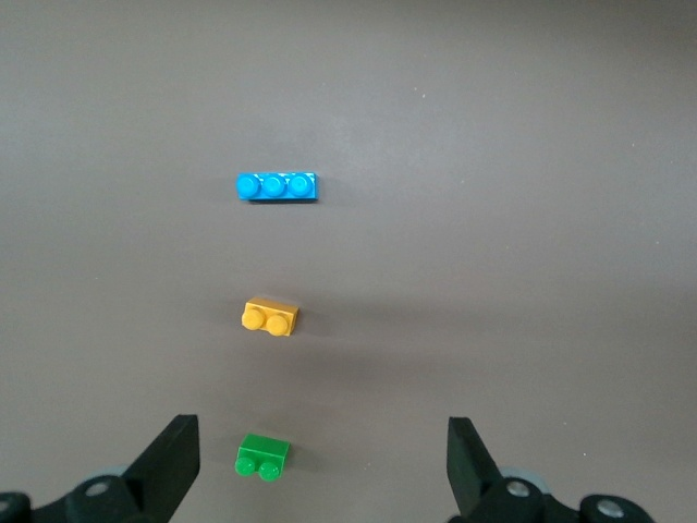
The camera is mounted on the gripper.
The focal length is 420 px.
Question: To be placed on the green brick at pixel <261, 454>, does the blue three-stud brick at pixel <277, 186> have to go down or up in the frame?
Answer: down

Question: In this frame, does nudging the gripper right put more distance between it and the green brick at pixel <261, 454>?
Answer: yep

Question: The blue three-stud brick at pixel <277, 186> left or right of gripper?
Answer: left

